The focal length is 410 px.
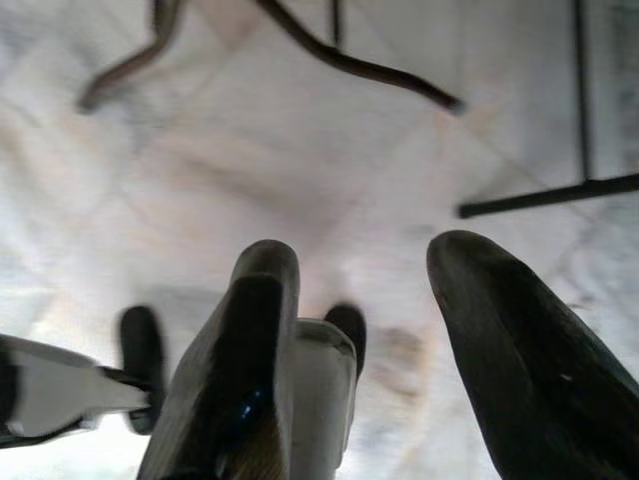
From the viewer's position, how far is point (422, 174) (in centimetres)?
64.1

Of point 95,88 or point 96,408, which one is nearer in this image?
point 96,408

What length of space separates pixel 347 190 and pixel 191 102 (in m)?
0.299

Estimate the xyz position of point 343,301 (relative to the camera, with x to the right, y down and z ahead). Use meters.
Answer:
(0.038, 0.101, 0.629)

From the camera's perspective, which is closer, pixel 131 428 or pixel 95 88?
pixel 131 428

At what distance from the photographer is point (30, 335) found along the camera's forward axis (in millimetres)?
651

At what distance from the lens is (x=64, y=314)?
651mm

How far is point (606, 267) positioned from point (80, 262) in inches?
33.13

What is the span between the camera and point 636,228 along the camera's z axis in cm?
63.2

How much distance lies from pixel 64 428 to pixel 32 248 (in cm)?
39.3

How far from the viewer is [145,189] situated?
2.157 feet

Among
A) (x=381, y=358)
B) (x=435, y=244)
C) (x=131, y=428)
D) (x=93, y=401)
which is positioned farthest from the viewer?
(x=381, y=358)

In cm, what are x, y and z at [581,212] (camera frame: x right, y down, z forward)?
(41.7, -3.9, 63.7)

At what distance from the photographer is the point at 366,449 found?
61.3 centimetres

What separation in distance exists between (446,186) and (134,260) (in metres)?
0.516

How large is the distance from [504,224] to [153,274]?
1.856 ft

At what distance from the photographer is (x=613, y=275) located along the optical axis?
62.4 cm

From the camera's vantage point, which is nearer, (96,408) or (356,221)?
(96,408)

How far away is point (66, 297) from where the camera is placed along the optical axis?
0.653 meters

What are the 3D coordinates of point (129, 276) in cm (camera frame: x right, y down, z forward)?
(-30.8, 6.4, 64.8)

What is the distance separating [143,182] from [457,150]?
0.514 m

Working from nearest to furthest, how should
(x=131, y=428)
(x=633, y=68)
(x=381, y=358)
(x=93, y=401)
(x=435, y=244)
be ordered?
(x=435, y=244), (x=93, y=401), (x=131, y=428), (x=381, y=358), (x=633, y=68)

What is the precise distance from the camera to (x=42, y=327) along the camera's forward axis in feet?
2.140
